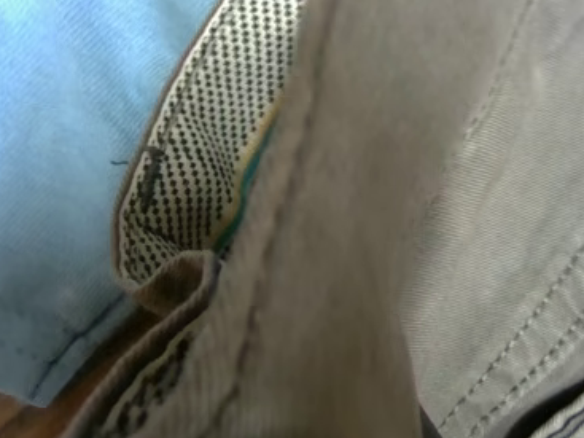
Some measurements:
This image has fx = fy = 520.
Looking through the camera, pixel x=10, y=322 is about 10 centimeters away.
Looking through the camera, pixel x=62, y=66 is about 11 centimeters away.
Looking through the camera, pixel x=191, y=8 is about 11 centimeters away.
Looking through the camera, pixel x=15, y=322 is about 10 centimeters away.
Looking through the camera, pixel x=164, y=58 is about 11 centimeters away.
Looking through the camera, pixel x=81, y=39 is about 11 centimeters away.
